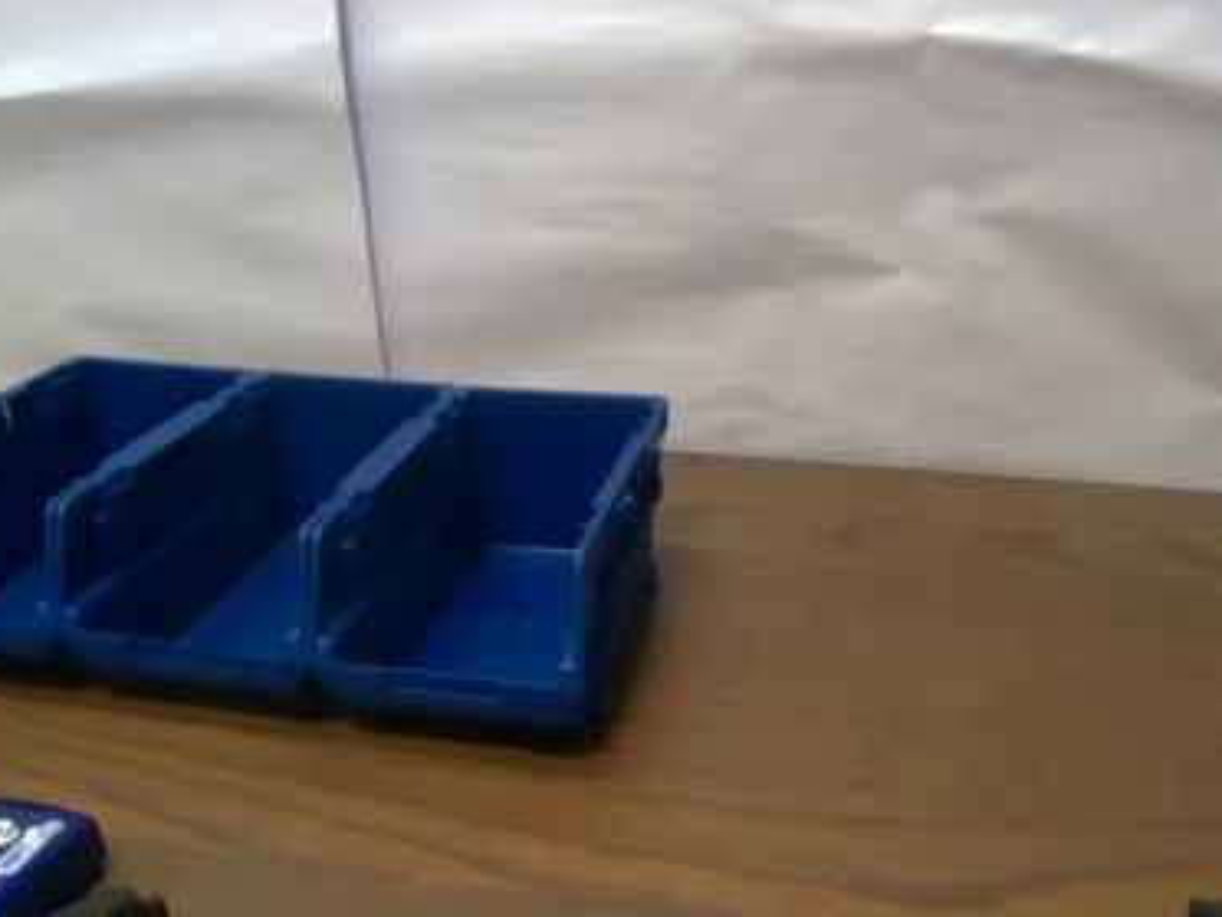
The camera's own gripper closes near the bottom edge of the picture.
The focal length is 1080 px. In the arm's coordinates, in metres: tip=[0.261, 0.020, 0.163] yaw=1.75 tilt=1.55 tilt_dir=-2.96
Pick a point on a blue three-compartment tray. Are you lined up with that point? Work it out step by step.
Blue three-compartment tray: pixel (264, 534)
Where the gripper would land, going straight down: below the image
Offset right in the image ≈ -0.202 m
Offset up in the image ≈ 0.363 m
Image right, in the arm's axes = (cos(yaw), sin(yaw)) = (cos(1.75), sin(1.75)) = (-0.178, 0.984)
Image up, in the arm's axes = (-sin(yaw), cos(yaw)) = (-0.984, -0.178)
Move = offset right * image right + offset up * image up = -0.202 * (-0.178, 0.984) + 0.363 * (-0.984, -0.178) = (-0.321, -0.263) m
Goal = tip + move = (0.261, 0.020) + (-0.321, -0.263) = (-0.060, -0.243) m
Length of the move = sqrt((-0.321)^2 + (-0.263)^2) = 0.415 m
Lined up (within 0.02 m)? 0.415 >= 0.02, so no
